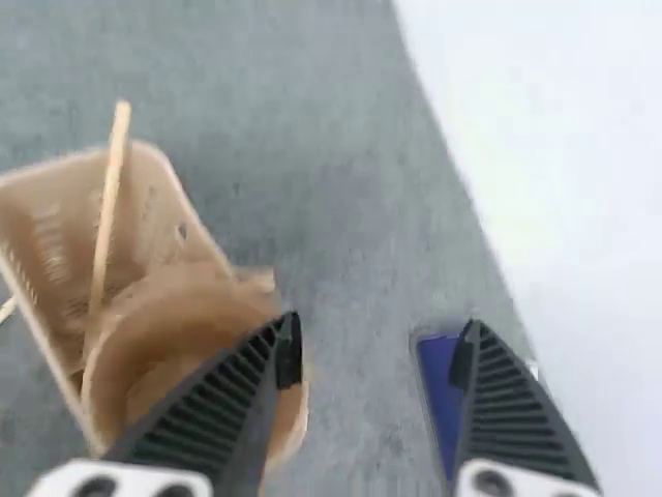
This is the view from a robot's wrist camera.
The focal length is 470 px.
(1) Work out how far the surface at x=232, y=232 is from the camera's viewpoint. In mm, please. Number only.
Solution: 384
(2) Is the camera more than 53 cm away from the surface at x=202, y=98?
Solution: no
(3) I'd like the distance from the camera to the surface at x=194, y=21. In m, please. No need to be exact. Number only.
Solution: 0.45
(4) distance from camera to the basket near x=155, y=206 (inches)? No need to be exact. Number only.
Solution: 10
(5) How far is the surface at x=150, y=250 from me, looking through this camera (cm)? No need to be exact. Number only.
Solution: 30
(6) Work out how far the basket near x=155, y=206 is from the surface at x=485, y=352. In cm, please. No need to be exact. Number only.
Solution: 20
